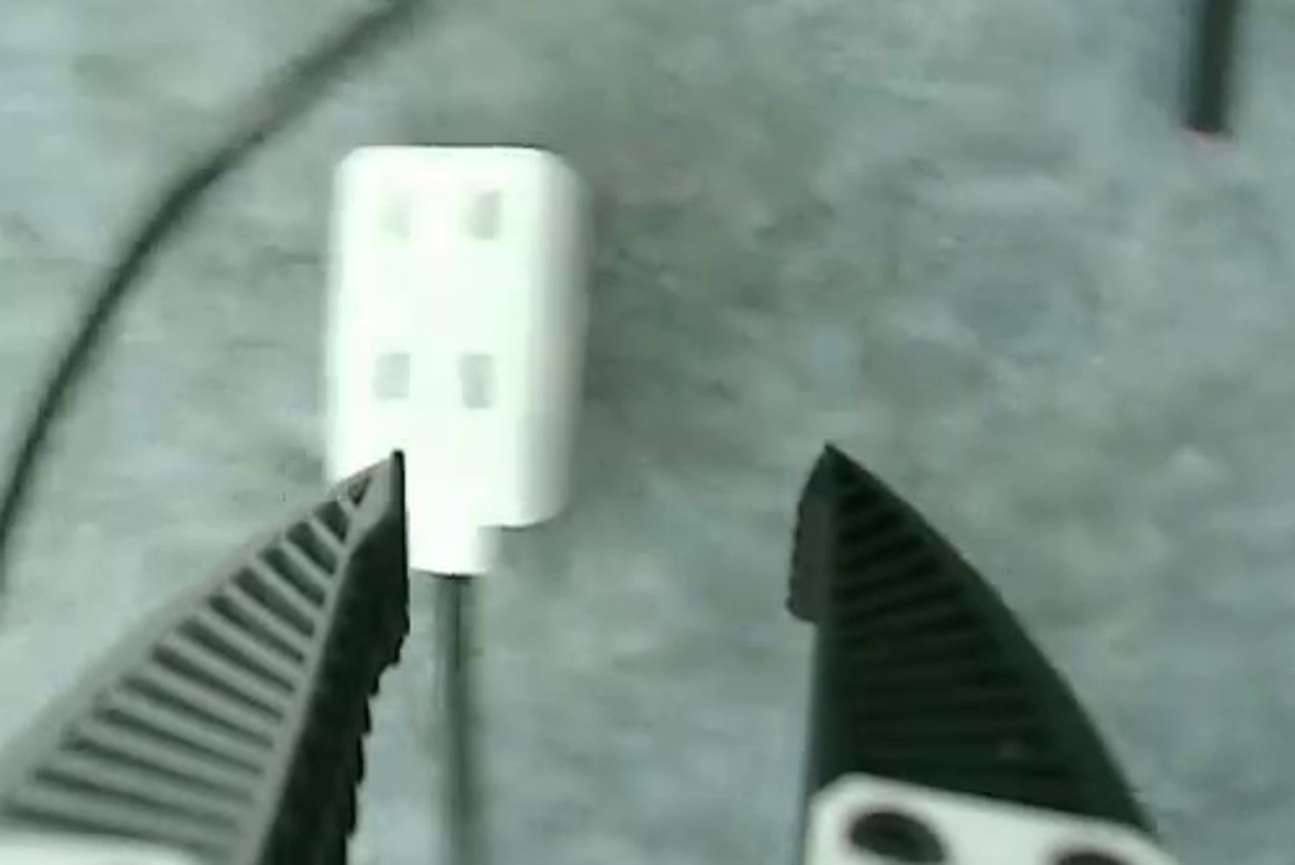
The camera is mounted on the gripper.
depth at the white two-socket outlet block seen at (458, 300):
15.3 cm.
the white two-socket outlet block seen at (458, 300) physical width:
3.4 cm.
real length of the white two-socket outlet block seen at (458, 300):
5.5 cm.
